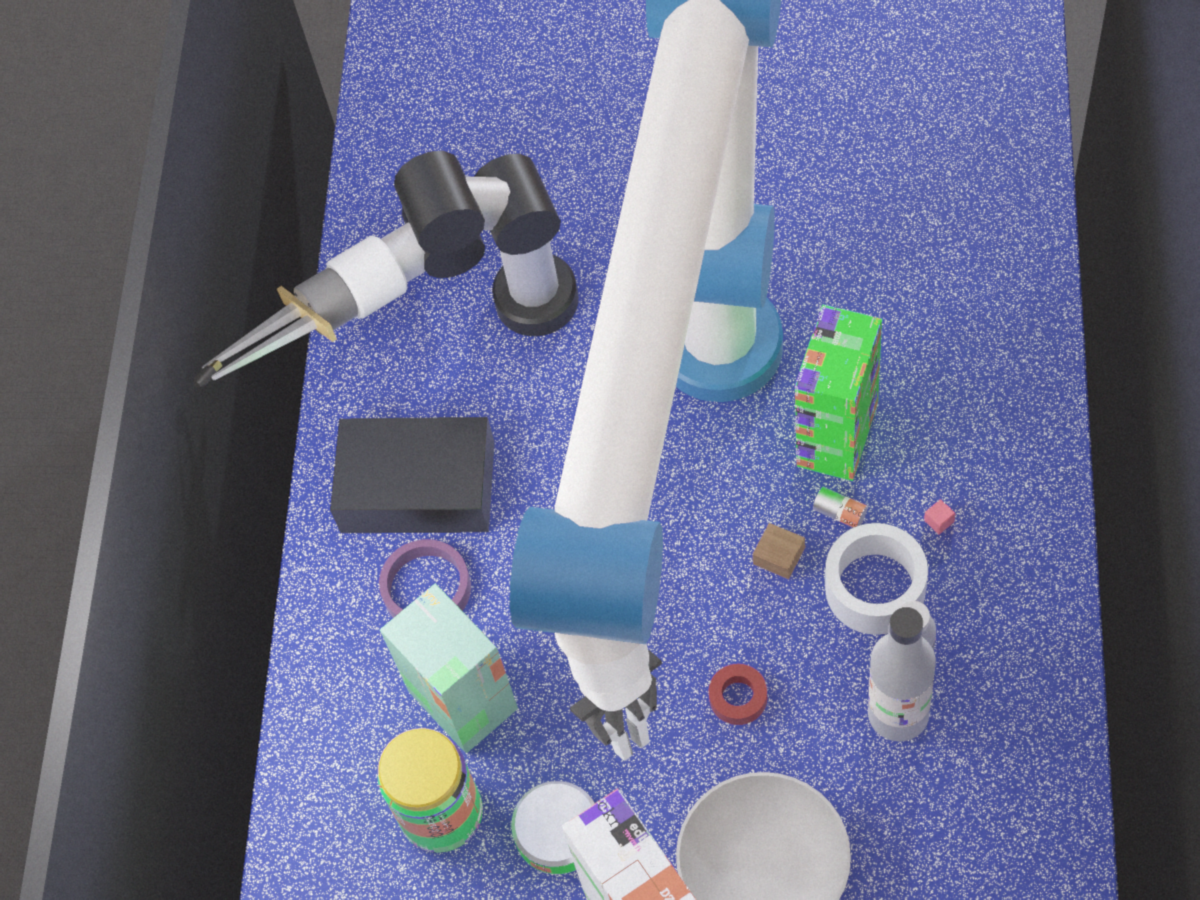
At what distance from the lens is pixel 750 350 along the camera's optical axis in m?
2.341

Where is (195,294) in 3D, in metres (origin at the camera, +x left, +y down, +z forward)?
(0.435, -0.167, 2.370)

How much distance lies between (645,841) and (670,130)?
613 millimetres

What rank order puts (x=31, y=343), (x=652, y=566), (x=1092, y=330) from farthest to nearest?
1. (x=31, y=343)
2. (x=1092, y=330)
3. (x=652, y=566)

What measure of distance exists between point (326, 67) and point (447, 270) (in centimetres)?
121.1

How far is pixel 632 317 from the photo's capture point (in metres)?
1.882

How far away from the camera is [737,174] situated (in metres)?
2.108

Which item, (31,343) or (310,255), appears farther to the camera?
(31,343)

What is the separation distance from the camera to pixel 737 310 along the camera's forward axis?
225.2 cm

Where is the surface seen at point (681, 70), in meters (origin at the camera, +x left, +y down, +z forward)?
(-0.072, -0.334, 1.944)

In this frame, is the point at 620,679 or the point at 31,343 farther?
the point at 31,343

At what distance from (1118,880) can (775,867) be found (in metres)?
0.676

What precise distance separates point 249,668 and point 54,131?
1258mm

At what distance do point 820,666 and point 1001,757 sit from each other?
19.9 centimetres

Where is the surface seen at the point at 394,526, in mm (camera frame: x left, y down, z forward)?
(215, 80, 2303)

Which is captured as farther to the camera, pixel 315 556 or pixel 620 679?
pixel 315 556

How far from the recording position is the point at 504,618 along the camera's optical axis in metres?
2.263

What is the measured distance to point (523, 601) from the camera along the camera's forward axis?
1824 millimetres

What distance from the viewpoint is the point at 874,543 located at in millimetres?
2235

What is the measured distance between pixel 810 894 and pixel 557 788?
0.262m

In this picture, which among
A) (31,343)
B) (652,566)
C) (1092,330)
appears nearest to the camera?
(652,566)

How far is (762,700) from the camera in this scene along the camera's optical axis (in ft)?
7.144

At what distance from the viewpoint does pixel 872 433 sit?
7.620 feet
